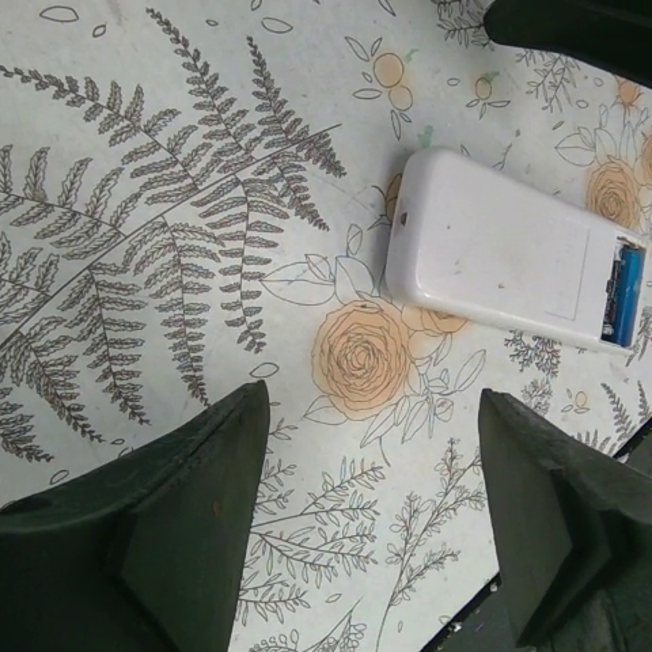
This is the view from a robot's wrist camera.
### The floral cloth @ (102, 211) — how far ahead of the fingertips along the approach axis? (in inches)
1.7

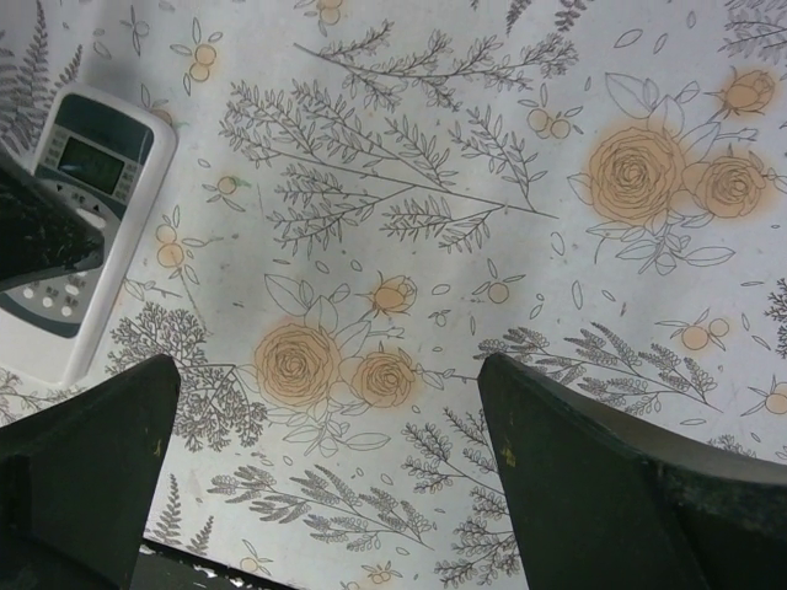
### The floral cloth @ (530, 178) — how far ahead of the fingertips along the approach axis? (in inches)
4.3

